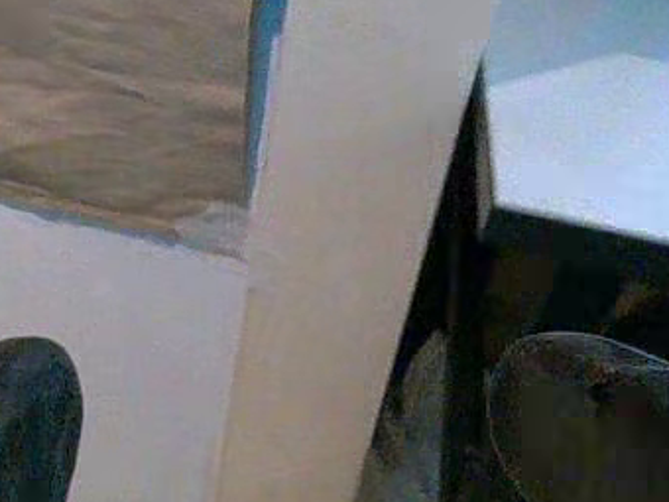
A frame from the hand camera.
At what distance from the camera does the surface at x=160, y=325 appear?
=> 50.2 centimetres
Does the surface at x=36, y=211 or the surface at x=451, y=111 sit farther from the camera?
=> the surface at x=36, y=211
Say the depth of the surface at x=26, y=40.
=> 40.6 centimetres
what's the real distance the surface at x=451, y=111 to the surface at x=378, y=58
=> 4.4 centimetres
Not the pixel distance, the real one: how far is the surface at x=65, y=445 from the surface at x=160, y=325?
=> 41.5 centimetres
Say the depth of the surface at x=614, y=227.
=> 29.7 centimetres
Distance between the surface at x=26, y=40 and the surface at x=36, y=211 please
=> 10.9 centimetres
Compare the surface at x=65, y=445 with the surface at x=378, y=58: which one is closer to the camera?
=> the surface at x=65, y=445
